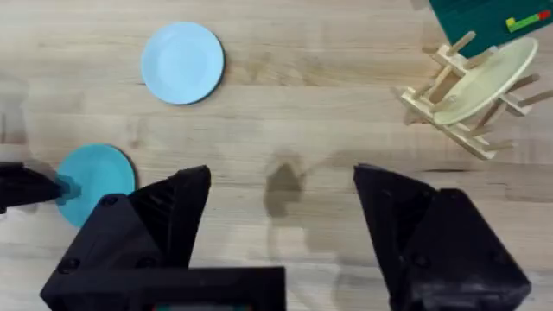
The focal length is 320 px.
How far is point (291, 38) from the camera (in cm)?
42.1
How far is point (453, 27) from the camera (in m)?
0.398
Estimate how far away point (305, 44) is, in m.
0.419
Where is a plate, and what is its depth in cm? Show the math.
Location: (183, 55)
Edges: (183, 22), (183, 104)
Size in the image = 104 − 22 = 82 px
Physical size ≈ 11.3 cm
Depth = focal length × physical size ÷ size in the image = 320 × 11.3 ÷ 82 = 44.1 cm
